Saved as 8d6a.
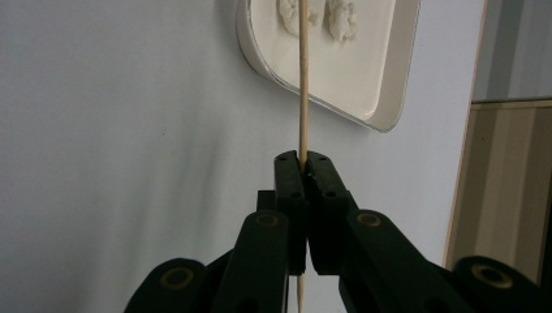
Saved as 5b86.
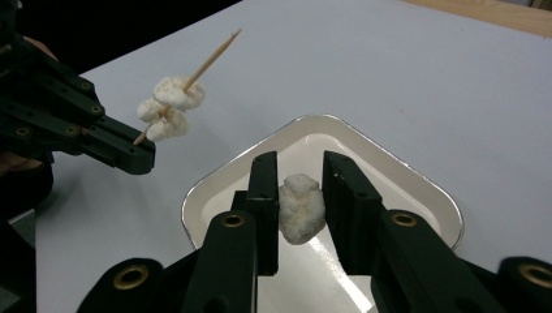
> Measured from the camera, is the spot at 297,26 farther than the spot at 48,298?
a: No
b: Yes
b
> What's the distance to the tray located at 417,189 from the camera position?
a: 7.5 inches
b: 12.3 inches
a
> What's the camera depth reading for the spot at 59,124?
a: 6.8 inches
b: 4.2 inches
a
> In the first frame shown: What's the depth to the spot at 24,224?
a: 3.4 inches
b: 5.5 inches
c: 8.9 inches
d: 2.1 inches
a
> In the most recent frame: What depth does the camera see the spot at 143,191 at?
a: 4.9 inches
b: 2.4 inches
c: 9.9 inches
c
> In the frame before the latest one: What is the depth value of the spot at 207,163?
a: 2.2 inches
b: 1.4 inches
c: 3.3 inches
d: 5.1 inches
d
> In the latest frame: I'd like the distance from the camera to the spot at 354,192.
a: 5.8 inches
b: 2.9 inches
b
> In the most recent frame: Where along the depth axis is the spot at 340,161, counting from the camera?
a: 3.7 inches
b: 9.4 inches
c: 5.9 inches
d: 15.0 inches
a
